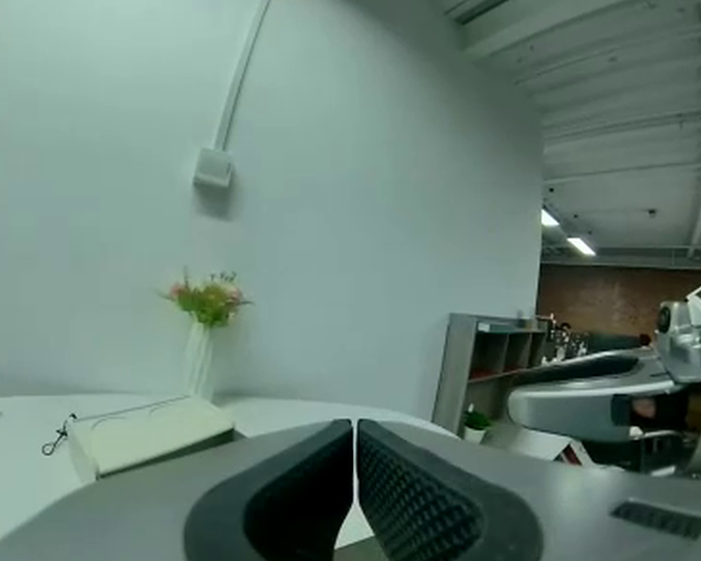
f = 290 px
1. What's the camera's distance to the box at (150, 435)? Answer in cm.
36.9 centimeters.
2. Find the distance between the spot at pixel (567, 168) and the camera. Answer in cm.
250.4 centimeters.
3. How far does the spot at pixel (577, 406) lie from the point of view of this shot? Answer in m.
0.137 meters.
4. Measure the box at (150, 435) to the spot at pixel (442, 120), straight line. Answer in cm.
143.2 centimeters.
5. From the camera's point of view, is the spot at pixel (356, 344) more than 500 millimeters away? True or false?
True.
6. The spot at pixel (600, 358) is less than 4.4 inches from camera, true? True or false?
False.
